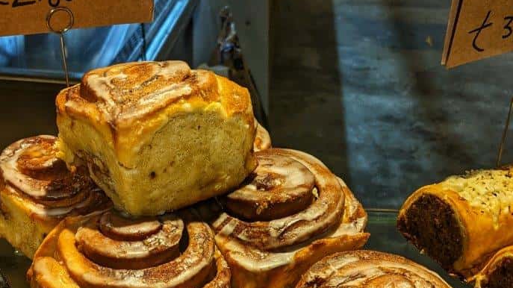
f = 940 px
- What's the distance from my viewpoint to the metal wire sign holder at x=61, y=33? Answer in millimetres.
- 507 mm
